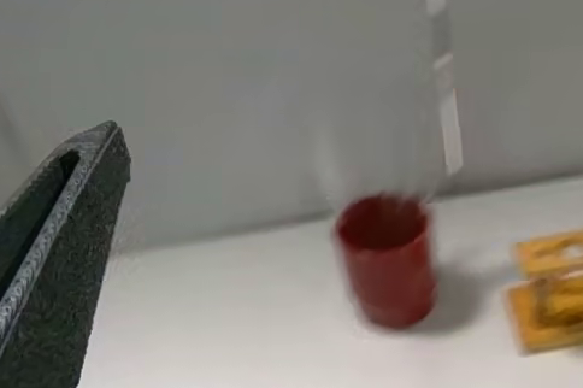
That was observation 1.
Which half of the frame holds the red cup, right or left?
right

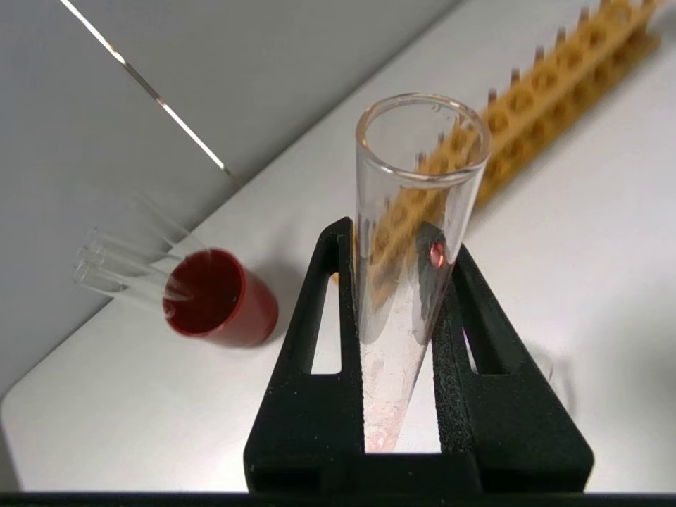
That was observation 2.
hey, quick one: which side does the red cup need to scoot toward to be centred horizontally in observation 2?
right

